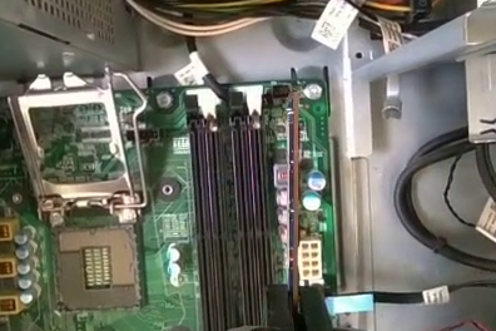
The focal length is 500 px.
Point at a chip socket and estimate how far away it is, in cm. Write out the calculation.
Location: (98, 260)
Edge pixels: (95, 230), (100, 308)
Apparent span = √((100 - 95)² + (308 - 230)²) = 78 px
Real span ≈ 3.9 cm
Depth = focal length · real span / apparent span = 500 · 3.9 / 78 = 25.0 cm
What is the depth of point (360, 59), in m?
0.243
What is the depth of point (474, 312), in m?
0.256
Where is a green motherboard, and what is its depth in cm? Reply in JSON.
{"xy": [16, 304], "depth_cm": 24.2}
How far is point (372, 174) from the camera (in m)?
0.257
